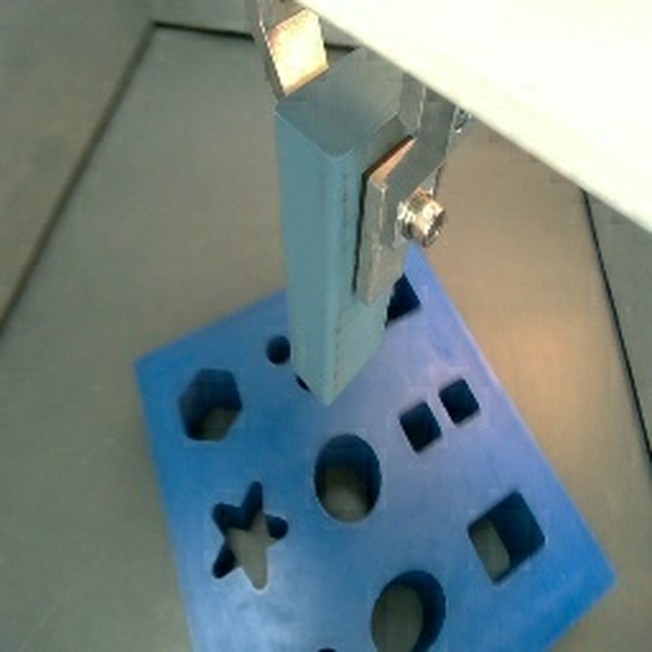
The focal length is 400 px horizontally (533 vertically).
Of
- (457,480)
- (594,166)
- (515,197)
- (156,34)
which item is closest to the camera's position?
(594,166)

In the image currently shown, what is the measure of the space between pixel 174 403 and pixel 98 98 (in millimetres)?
338

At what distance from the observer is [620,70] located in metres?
0.061

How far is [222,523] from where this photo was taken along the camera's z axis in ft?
0.857

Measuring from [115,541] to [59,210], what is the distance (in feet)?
0.871

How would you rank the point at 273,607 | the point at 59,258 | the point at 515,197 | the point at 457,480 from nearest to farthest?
the point at 273,607, the point at 457,480, the point at 59,258, the point at 515,197

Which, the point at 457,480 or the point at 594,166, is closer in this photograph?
the point at 594,166

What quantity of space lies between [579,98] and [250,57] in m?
0.541

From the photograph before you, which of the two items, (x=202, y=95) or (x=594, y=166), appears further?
(x=202, y=95)

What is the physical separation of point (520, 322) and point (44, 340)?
423 millimetres

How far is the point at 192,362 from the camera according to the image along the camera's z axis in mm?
279

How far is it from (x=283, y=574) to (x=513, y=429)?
0.166 meters

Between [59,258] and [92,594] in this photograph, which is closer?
[92,594]

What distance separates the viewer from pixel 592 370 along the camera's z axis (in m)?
0.347

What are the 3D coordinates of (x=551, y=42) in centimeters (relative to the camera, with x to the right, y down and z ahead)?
(3.8, -3.5, 6.4)

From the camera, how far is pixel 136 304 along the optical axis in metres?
0.358

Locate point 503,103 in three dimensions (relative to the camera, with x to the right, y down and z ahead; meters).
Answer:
(0.031, -0.028, 0.066)

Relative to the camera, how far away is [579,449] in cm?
31.6

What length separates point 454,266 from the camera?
0.390 meters

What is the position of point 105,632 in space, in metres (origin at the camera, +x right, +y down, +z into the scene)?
(-0.136, 0.146, 0.253)

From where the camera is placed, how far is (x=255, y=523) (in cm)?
27.9

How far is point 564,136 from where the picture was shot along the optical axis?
6.2 centimetres

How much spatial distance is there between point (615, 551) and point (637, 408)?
0.101m
